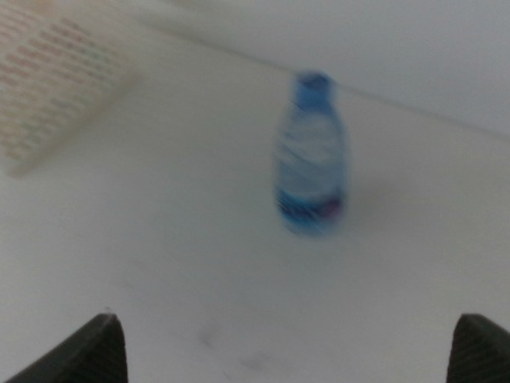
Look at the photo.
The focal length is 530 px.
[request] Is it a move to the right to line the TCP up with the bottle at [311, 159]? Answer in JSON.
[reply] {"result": true}
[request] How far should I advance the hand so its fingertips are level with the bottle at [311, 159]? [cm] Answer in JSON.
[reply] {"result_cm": 33.5}
